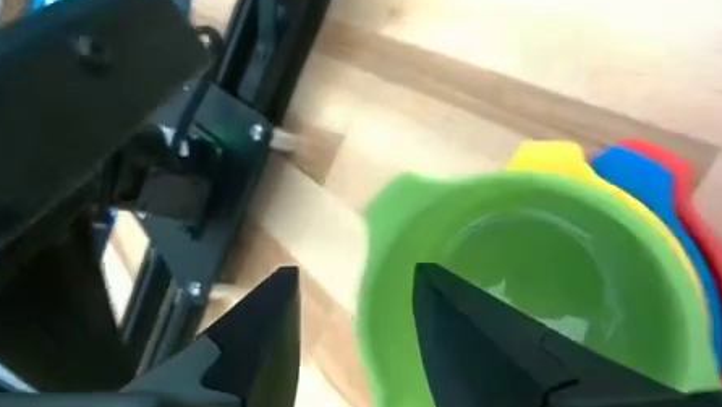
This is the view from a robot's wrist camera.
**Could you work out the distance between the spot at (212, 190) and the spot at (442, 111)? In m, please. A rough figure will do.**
About 0.16 meters

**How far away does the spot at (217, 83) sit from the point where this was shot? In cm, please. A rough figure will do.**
About 34 centimeters

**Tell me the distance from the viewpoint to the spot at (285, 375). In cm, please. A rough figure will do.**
About 9 centimeters

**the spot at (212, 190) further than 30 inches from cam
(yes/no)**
No

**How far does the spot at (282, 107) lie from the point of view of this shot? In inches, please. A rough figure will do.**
About 13 inches

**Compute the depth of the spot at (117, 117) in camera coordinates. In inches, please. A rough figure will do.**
About 3 inches

